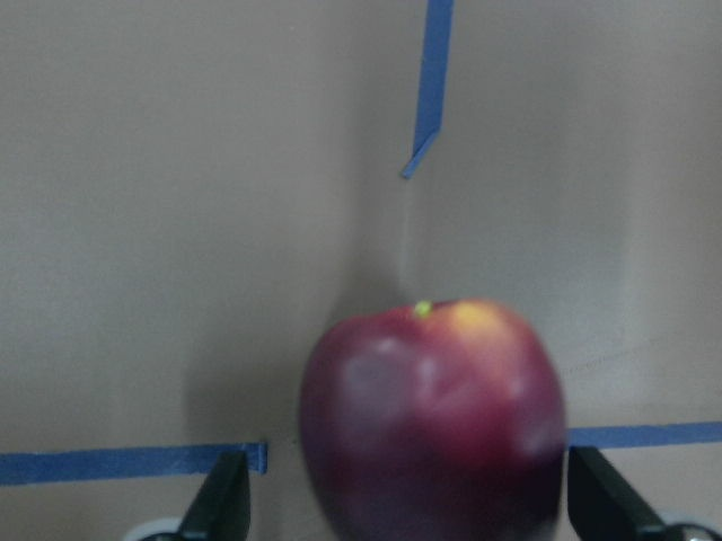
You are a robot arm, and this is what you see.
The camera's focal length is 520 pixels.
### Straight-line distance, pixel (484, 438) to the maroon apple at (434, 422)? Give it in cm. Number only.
1.5

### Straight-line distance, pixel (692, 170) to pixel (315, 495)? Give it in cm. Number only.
20.3

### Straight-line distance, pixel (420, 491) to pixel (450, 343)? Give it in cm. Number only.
4.5

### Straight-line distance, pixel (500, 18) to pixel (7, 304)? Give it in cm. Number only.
18.9

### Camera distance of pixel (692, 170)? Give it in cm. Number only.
22.3

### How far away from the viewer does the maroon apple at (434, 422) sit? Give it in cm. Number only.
15.4

